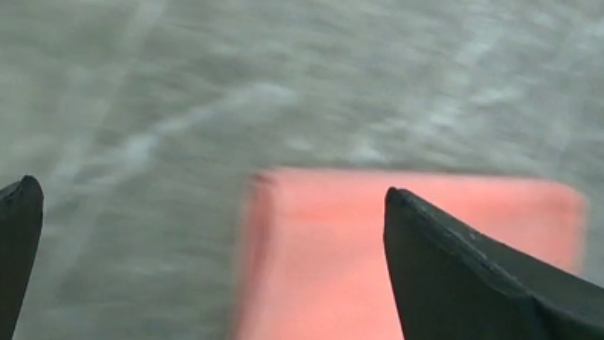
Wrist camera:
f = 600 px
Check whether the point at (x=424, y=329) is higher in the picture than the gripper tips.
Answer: no
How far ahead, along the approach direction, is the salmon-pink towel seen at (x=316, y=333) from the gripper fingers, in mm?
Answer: 43 millimeters
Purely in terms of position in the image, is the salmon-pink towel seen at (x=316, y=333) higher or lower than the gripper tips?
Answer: lower
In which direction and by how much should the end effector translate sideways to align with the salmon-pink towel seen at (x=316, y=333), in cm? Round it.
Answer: 5 centimeters to the right
